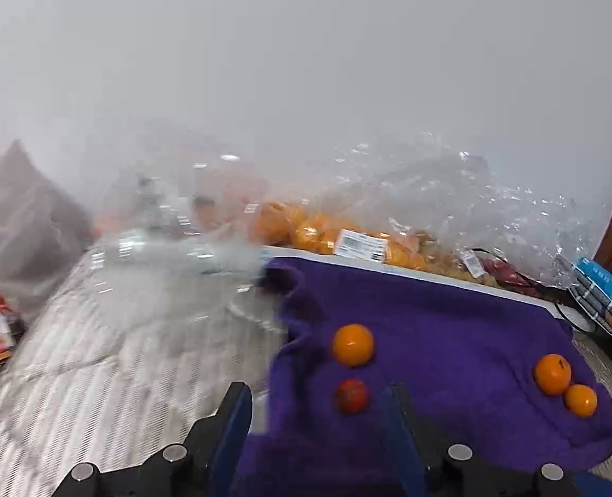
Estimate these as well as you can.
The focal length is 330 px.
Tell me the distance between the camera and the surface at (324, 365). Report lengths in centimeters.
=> 23.3 cm
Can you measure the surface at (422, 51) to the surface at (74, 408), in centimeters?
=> 54.2 cm
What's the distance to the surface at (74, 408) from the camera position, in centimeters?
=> 15.8 cm
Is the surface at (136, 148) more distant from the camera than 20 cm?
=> Yes
